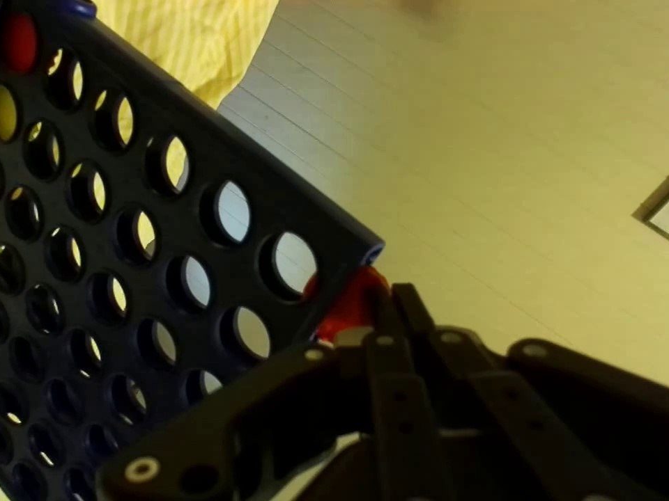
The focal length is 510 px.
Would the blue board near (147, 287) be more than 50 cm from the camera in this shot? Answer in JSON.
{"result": false}

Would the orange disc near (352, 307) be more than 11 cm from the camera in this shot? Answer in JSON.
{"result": true}

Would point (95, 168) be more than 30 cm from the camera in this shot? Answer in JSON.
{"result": false}

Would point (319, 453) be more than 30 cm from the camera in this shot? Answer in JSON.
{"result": false}

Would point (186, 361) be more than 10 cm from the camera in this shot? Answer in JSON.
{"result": true}

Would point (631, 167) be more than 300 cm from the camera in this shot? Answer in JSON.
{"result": false}

